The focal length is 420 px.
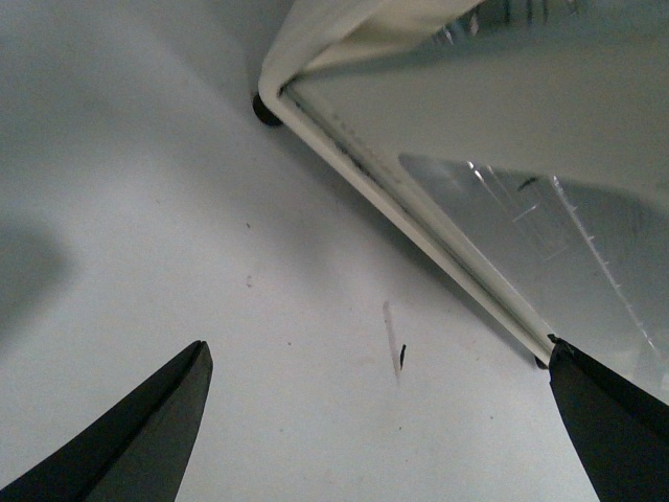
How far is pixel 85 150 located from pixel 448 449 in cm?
21.2

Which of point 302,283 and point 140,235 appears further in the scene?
point 302,283

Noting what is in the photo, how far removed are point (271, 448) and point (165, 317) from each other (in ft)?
0.190

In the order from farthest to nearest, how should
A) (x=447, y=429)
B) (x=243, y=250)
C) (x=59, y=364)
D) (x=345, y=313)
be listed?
(x=447, y=429) → (x=345, y=313) → (x=243, y=250) → (x=59, y=364)

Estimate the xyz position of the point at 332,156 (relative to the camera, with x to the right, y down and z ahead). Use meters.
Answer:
(0.000, -0.037, 0.155)

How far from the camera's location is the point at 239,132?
0.545 ft

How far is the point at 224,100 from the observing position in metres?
0.164

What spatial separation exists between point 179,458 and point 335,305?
0.338 ft

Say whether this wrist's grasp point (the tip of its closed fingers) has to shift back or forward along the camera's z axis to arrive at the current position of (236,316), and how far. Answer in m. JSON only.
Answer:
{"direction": "forward", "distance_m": 0.044}

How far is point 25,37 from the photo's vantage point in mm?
118

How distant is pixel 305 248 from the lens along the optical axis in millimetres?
178

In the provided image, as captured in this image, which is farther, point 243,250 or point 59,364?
point 243,250

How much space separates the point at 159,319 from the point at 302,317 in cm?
5.7

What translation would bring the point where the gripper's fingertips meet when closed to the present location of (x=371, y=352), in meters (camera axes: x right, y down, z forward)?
(0.008, 0.023, 0.091)

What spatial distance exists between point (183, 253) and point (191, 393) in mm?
59

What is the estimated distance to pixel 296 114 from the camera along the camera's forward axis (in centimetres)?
14.5

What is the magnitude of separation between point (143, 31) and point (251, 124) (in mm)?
49

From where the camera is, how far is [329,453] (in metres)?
0.161

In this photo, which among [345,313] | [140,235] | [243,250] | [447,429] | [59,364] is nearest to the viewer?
[59,364]

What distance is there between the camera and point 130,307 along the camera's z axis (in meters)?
0.122

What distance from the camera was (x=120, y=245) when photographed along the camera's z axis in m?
0.124

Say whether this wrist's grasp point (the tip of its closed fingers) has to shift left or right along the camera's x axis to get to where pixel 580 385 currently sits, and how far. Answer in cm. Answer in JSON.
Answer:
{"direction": "right", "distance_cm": 4.4}

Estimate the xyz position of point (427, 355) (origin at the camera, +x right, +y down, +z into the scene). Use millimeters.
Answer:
(50, 53, 225)

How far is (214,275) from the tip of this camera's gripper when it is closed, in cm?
6.7

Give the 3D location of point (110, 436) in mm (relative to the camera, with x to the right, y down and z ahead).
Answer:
(-38, 30, 70)

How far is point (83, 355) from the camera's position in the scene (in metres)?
0.111

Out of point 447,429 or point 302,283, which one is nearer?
point 302,283
